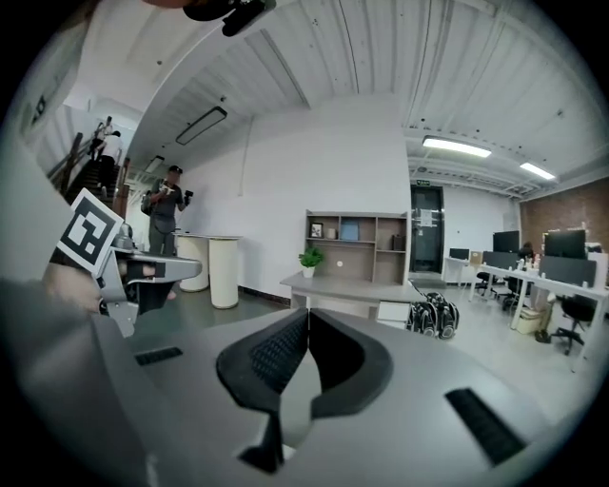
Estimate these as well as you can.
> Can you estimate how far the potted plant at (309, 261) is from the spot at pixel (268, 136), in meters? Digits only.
1.700
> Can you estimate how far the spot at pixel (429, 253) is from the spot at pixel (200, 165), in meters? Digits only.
5.619
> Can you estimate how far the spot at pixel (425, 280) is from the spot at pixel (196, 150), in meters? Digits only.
6.078
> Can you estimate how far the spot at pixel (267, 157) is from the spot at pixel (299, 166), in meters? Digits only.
0.495
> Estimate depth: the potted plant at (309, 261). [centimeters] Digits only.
117.4
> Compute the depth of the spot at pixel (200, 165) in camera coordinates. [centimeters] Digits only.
220.7
